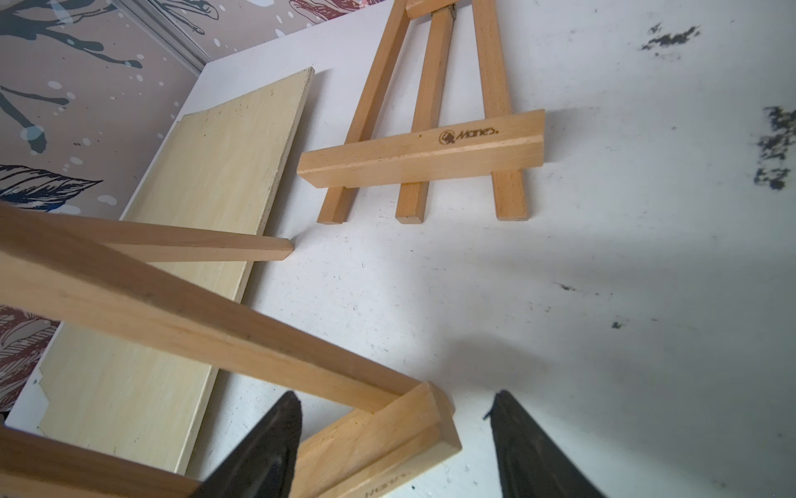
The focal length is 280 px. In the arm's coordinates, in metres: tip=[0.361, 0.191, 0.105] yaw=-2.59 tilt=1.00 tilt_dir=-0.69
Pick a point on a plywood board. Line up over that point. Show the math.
Plywood board: pixel (125, 393)
Where the gripper would land: (465, 401)
Offset right in the picture ≈ -0.367 m
Offset up in the picture ≈ 0.003 m
Picture right, in the arm's axes = (cos(yaw), sin(yaw)) = (cos(-2.59), sin(-2.59)) = (-0.852, -0.524)
Picture up, in the arm's axes = (-sin(yaw), cos(yaw)) = (0.524, -0.852)
Move = offset right × picture right + offset up × picture up = -0.367 × (-0.852, -0.524) + 0.003 × (0.524, -0.852) = (0.314, 0.190) m
New position = tip + move = (0.361, 0.191) + (0.314, 0.190) = (0.675, 0.381) m
Distance to move = √(0.314² + 0.190²) = 0.367 m
Lined up to begin with (within 0.02 m)? 0.367 ≥ 0.02, so no
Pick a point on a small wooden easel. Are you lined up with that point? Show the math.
Small wooden easel: pixel (496, 146)
Where the gripper would land: (465, 401)
Offset right in the picture ≈ 0.045 m
Offset up in the picture ≈ 0.127 m
Picture right, in the arm's axes = (cos(yaw), sin(yaw)) = (cos(-2.59), sin(-2.59)) = (-0.852, -0.524)
Picture up, in the arm's axes = (-sin(yaw), cos(yaw)) = (0.524, -0.852)
Move = offset right × picture right + offset up × picture up = 0.045 × (-0.852, -0.524) + 0.127 × (0.524, -0.852) = (0.028, -0.132) m
New position = tip + move = (0.361, 0.191) + (0.028, -0.132) = (0.389, 0.059) m
Distance to move = √(0.028² + (-0.132)²) = 0.135 m
Lined up (within 0.02 m)? 0.135 ≥ 0.02, so no
